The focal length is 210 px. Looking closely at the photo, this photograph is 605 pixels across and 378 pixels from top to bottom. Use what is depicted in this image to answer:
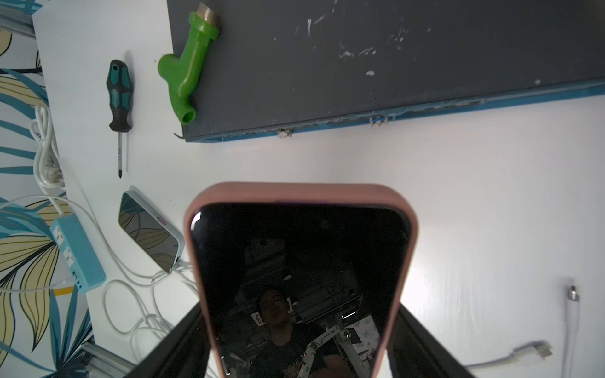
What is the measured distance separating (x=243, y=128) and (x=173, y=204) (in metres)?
0.209

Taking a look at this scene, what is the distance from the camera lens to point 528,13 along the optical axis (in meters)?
0.128

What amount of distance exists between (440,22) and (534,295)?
21.9 cm

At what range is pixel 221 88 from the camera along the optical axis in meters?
0.223

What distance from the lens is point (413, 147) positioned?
0.654 ft

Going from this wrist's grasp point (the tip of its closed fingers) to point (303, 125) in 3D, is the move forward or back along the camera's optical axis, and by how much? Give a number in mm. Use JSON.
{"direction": "forward", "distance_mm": 105}

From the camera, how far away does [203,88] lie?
23.1 centimetres

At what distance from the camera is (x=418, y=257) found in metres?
0.209

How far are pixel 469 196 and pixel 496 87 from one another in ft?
0.284

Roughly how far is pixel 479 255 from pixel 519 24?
0.164 m

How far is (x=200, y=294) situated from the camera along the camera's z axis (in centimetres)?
7.6

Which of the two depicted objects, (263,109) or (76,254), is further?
(76,254)

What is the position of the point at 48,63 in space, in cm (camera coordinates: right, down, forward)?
(-51.6, -23.7, 43.9)

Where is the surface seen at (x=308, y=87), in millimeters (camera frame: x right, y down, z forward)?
(10, -81, 188)

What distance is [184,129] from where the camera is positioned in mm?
251

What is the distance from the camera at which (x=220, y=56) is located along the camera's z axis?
0.712 feet

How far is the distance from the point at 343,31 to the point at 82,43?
0.497 m

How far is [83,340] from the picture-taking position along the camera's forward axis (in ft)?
1.848

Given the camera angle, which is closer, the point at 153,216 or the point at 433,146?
the point at 433,146

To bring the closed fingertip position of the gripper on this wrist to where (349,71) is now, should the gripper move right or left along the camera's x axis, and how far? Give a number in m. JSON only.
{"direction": "right", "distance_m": 0.042}

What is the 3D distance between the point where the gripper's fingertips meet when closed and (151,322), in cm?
46.6

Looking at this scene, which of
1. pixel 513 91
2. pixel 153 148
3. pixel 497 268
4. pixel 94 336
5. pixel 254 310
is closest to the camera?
pixel 254 310

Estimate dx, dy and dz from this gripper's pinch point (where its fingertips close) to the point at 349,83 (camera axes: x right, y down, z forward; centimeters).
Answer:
(4.2, -12.8, 7.9)

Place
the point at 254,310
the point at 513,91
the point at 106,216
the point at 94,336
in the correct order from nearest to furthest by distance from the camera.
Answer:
1. the point at 254,310
2. the point at 513,91
3. the point at 106,216
4. the point at 94,336

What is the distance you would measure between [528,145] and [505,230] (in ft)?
0.218

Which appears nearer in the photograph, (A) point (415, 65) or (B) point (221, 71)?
(A) point (415, 65)

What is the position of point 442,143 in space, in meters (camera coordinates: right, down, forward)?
(0.130, -0.036, 0.190)
